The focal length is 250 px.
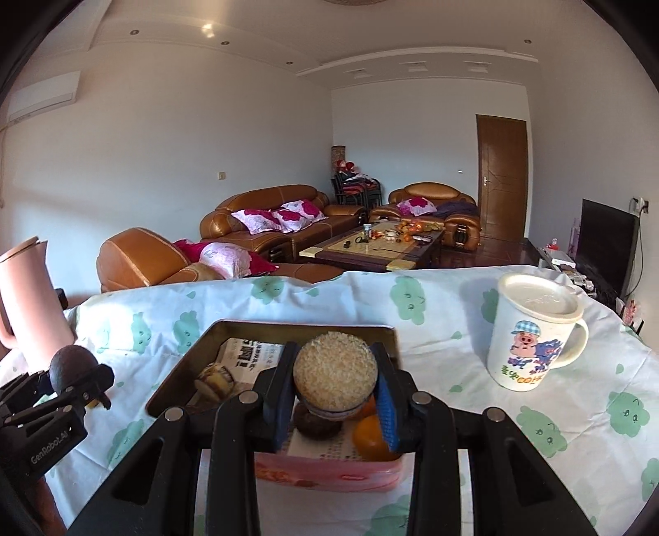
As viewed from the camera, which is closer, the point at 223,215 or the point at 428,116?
the point at 223,215

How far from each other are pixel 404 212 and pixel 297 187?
153.0 cm

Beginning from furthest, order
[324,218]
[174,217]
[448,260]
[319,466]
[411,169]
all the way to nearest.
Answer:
[411,169] > [324,218] > [448,260] > [174,217] > [319,466]

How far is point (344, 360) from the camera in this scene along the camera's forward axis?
96 millimetres

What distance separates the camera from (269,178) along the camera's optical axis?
3142mm

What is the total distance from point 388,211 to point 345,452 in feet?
11.383

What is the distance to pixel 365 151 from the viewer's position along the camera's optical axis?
4.028 metres

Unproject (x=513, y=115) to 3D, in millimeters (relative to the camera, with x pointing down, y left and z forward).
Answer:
(-2727, -2928, 2597)

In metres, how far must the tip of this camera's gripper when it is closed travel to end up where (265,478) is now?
0.111

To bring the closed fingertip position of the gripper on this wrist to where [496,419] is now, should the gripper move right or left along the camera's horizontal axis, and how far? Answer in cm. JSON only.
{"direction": "right", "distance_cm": 5.1}

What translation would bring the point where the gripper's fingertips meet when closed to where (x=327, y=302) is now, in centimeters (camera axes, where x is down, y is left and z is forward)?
(-1.5, 0.7, 16.5)

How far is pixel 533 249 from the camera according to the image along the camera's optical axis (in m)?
2.897

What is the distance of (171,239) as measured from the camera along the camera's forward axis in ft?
7.026

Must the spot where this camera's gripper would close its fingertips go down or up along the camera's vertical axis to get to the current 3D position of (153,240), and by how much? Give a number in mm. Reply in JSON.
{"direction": "up", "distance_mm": 263}

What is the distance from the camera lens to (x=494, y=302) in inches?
11.11

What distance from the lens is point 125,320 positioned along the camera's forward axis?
288 mm

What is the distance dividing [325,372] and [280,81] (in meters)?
4.162

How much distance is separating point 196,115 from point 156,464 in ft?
9.982

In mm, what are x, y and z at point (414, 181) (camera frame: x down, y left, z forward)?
(-1724, -1373, 3853)

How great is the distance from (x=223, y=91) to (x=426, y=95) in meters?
3.160

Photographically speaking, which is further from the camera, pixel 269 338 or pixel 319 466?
pixel 269 338

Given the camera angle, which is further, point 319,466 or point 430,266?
point 430,266

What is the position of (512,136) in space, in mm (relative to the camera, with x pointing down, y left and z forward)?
(-2378, -2911, 2770)

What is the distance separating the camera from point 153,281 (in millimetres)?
940

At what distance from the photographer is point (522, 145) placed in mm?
2751

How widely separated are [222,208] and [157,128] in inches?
46.33

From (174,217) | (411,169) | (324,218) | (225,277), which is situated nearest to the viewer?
(225,277)
